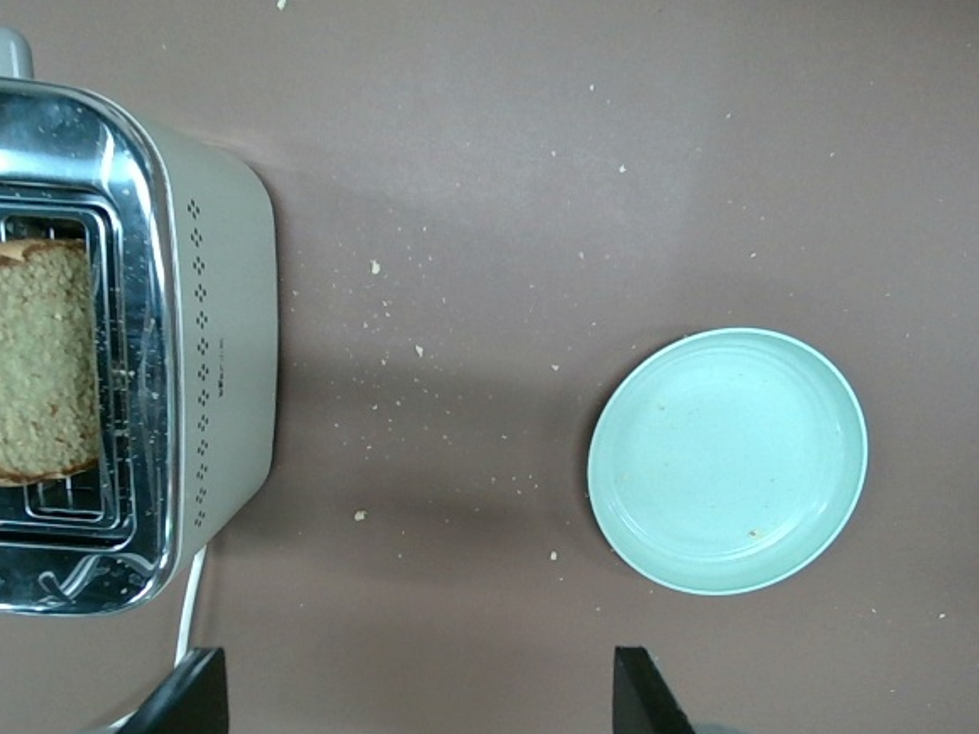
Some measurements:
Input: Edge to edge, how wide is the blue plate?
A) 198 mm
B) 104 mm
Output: A)
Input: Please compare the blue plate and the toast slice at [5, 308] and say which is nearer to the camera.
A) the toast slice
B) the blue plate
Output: A)
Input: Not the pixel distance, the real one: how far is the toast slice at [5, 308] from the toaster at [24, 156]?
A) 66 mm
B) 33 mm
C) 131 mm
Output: A)
